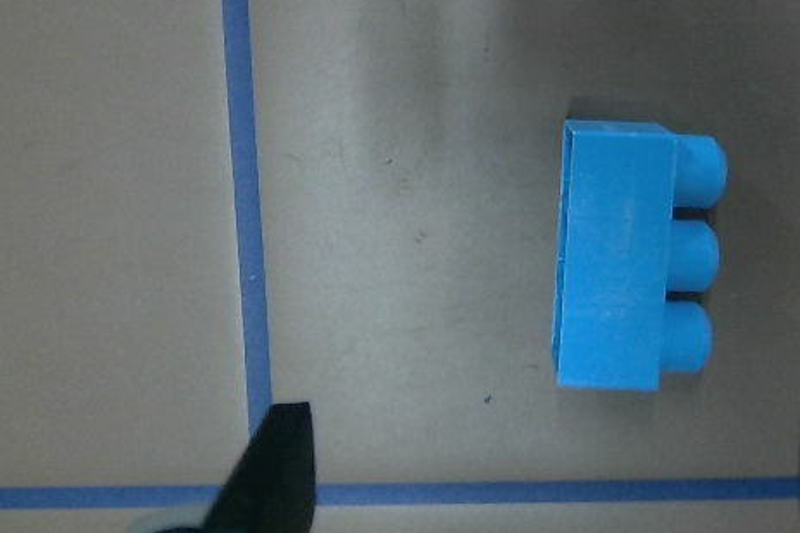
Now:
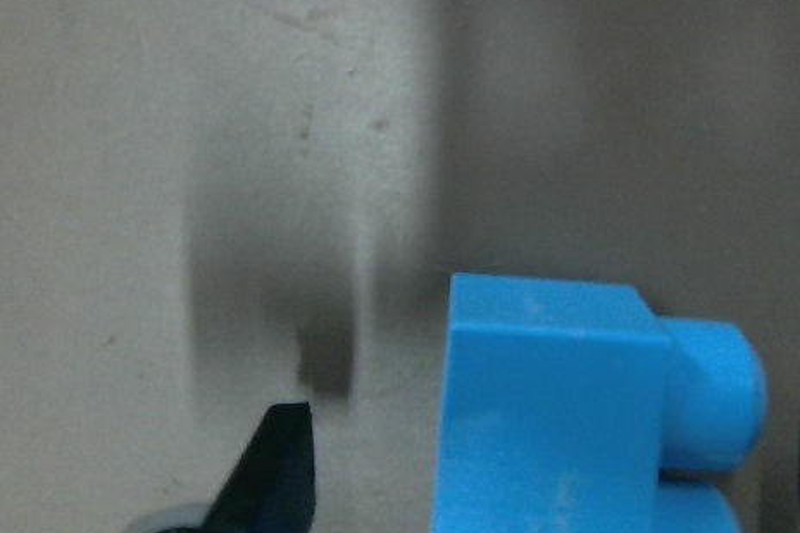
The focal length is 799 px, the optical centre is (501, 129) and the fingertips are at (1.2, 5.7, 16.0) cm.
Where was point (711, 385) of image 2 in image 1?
[700, 164]
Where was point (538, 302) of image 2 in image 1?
[611, 126]
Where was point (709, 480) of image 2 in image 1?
[699, 217]
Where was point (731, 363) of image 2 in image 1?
[710, 154]
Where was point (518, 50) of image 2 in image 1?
[580, 2]
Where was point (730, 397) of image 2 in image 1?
[710, 170]
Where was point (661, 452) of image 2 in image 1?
[675, 196]
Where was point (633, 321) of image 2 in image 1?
[659, 132]
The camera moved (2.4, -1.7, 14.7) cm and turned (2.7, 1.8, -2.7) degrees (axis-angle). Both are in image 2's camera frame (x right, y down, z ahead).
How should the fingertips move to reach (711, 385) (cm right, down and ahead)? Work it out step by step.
Match in image 1: (700, 164)
Lens distortion: small
With the camera's turn undone = (700, 164) rotated by (-2.7, -1.8, 2.7) degrees = (671, 210)
Parallax in y = 210 - 385 = -175 px
Pixels from centre = 210 - 129 = 81 px
Depth = (focal length × move down - pixels from centre × move ahead) / parallax = (799 × (-1.7) - 81 × 14.7) / (-175) = (-1358.3 - 1190.7) / (-175) = -2549 / (-175) = 14.6 cm
Right of the camera = (x - centre x) × depth / focal length = (711 - 501) × 14.6 / 799 = 3.8 cm
Down from the camera = (y - centre y) × depth / focal length = (385 - 129) × 14.6 / 799 = 4.7 cm
From the fingertips = (right, down, depth) - fingertips = (3.8, 4.7, 14.6) - (1.2, 5.7, 16.0) = (2.6, -1.0, -1.4) cm
Is that point where the fingertips would close? maybe
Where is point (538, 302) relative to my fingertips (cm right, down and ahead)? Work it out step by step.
Match in image 1: (611, 126)
Lens distortion: small
With the camera's turn undone = (611, 126) rotated by (-2.7, -1.8, 2.7) degrees = (585, 168)
Parallax in y = 168 - 302 = -134 px
Pixels from centre = 168 - 129 = 39 px
Depth = (focal length × move down - pixels from centre × move ahead) / parallax = (799 × (-1.7) - 39 × 14.7) / (-134) = (-1358.3 - 573.3) / (-134) = -1931.6 / (-134) = 14.4 cm
Right of the camera = (x - centre x) × depth / focal length = (538 - 501) × 14.4 / 799 = 0.7 cm
Down from the camera = (y - centre y) × depth / focal length = (302 - 129) × 14.4 / 799 = 3.1 cm
From the fingertips = (right, down, depth) - fingertips = (0.7, 3.1, 14.4) - (1.2, 5.7, 16.0) = (-0.5, -2.6, -1.6) cm
Is that point where the fingertips would close? no
